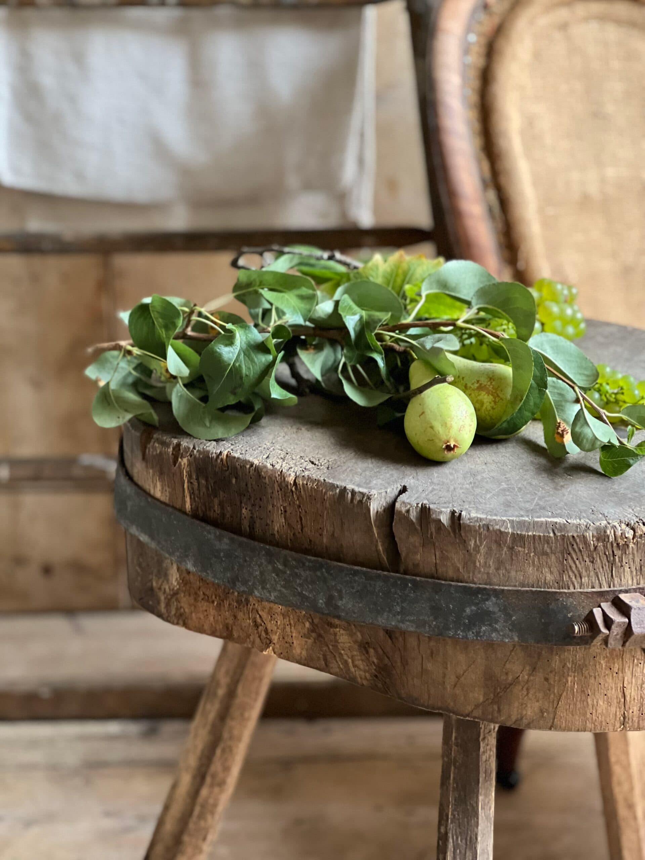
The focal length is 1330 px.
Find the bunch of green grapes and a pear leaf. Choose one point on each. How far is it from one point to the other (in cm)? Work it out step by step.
Bunch of green grapes: at (482, 342), depth ≈ 103.5 cm
Pear leaf: at (521, 388), depth ≈ 95.4 cm
Gap in the image plane ≈ 4.2 cm
Depth gap = 103.5 − 95.4 = 8.1 cm
Total distance = √(gap in the image plane² + depth gap²) = √(4.2² + 8.1²) = 9.1 cm
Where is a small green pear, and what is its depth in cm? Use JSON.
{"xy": [438, 418], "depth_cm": 93.0}
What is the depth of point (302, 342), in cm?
108.3
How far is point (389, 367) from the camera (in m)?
1.040
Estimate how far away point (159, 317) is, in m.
1.004
